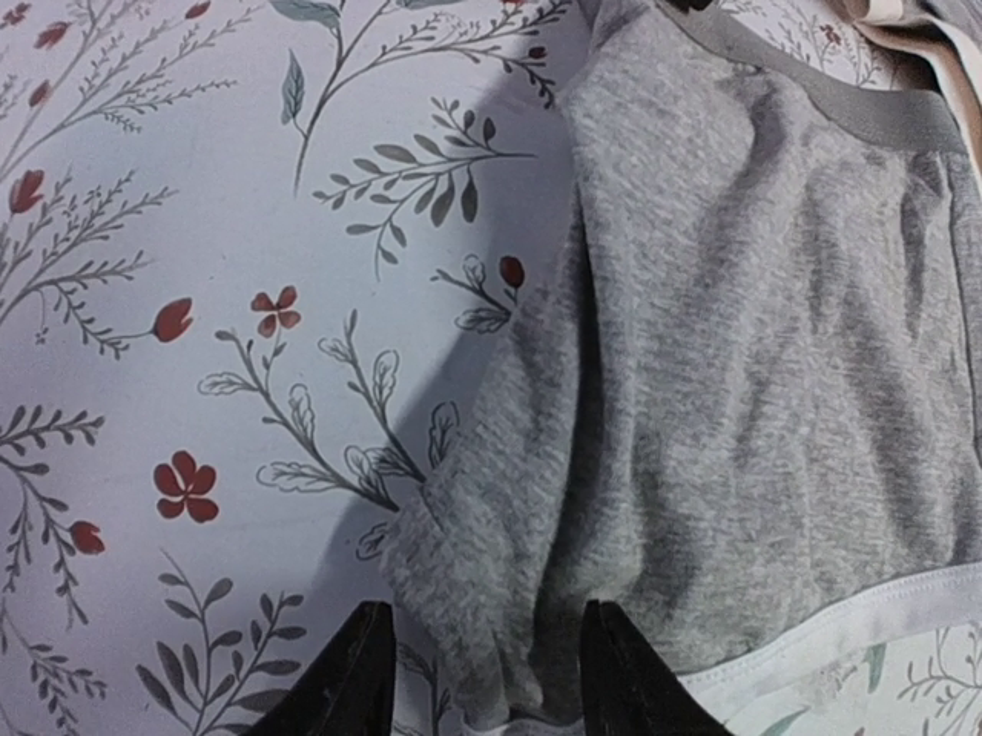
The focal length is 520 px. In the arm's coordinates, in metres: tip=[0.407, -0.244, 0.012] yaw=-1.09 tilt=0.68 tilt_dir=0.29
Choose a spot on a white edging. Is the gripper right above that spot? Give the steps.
White edging: at (860, 629)
Where the gripper would land: (489, 625)
Error right in the image ~ 0.099 m
Error up in the image ~ -0.018 m
Image right, in the arm's axes = (cos(yaw), sin(yaw)) = (cos(-1.09), sin(-1.09)) = (0.462, -0.887)
Image up, in the arm's axes = (-sin(yaw), cos(yaw)) = (0.887, 0.462)
Move = error right * image right + error up * image up = 0.099 * (0.462, -0.887) + (-0.018) * (0.887, 0.462) = (0.030, -0.096) m
New position = tip + move = (0.407, -0.244) + (0.030, -0.096) = (0.437, -0.340) m
Length of the move = sqrt(0.030**2 + (-0.096)**2) = 0.101 m
Lined up (within 0.02 m)? 0.101 >= 0.02, so no
